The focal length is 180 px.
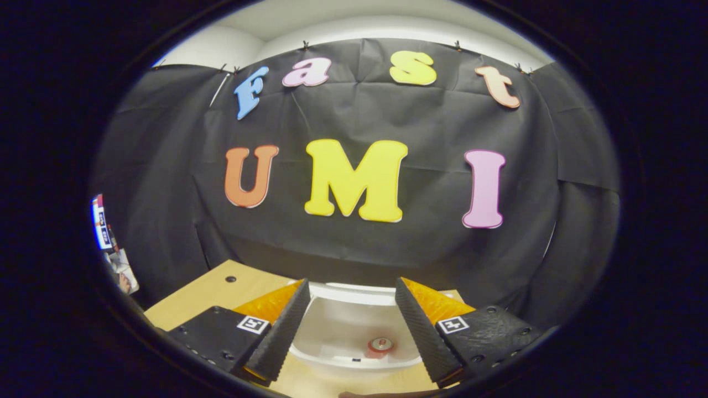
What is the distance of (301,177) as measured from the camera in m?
0.62

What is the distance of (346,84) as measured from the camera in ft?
1.75

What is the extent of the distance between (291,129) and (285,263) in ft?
2.07

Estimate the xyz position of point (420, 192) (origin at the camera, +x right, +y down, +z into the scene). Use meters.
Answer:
(0.205, -0.049, 0.550)

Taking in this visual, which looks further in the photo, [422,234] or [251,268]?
[251,268]

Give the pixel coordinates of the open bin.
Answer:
(337, 326)

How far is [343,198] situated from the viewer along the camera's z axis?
60.1cm

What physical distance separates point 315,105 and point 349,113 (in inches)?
5.98

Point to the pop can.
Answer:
[380,345]

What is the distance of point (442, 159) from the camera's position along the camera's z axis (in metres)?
0.52

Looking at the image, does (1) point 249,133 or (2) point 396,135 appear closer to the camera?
(2) point 396,135

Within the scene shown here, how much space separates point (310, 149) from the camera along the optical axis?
0.59 meters

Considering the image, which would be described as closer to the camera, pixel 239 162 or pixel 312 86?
pixel 312 86

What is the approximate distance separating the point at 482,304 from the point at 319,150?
3.414 feet

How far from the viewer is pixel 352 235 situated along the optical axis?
62.0cm

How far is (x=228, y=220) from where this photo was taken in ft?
2.28

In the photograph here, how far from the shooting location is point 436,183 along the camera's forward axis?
532 mm

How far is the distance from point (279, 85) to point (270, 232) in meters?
0.77

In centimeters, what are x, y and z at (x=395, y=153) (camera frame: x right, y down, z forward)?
(12.6, -19.3, 54.6)
